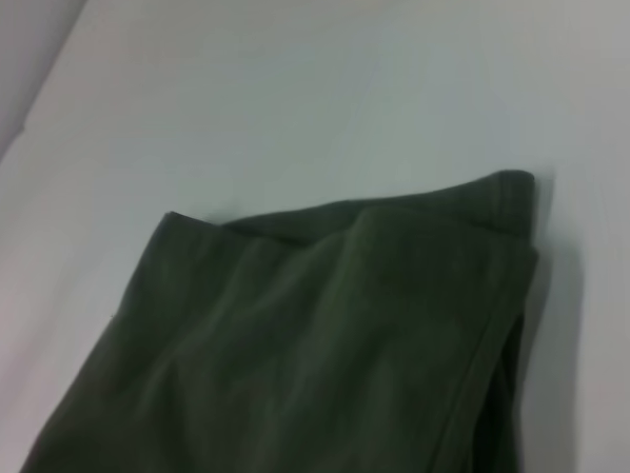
quick q: the spot at (413, 111) farther from cam than the spot at (522, 352)? Write 1 for yes and 0 for no.
1
quick q: the spot at (588, 428) farther from cam than the spot at (405, 104)? Write 1 for yes and 0 for no.
0
quick q: the spot at (20, 162) farther from cam than the spot at (549, 294)? Write 1 for yes and 0 for no.
1
Distance of the spot at (445, 318) from the lens? A rough figure will do. Say it as you would aloud.
Twenty-four centimetres
how far the spot at (522, 352) from the spot at (445, 318)
A rough figure will do. Say it as you would aloud.
Three centimetres
How much distance lies between the spot at (405, 104) and the spot at (413, 111), point to point? A rough figure will do. Say it as you would aloud.
One centimetre
